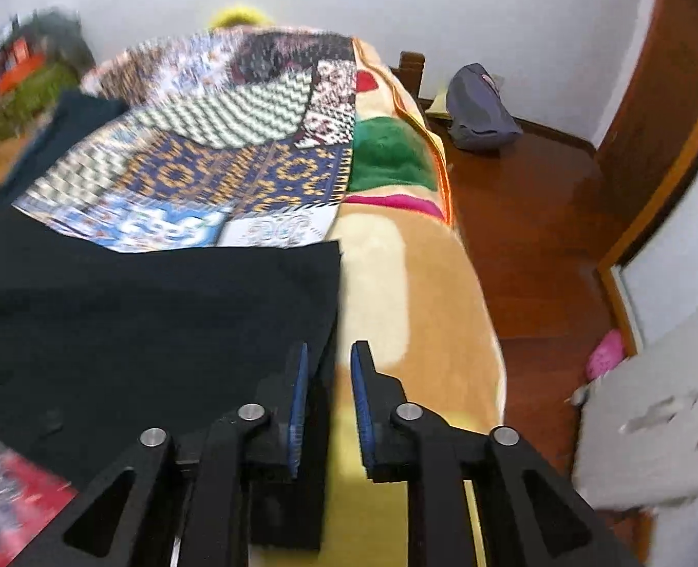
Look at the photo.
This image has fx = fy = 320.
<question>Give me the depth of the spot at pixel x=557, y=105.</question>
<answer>53 in</answer>
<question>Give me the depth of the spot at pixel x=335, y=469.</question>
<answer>6 in</answer>
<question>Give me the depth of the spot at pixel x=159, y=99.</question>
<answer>19 in</answer>
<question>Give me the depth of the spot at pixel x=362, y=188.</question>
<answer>12 in</answer>
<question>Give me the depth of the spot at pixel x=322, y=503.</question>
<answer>5 in</answer>
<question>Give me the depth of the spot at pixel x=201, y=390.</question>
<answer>6 in</answer>
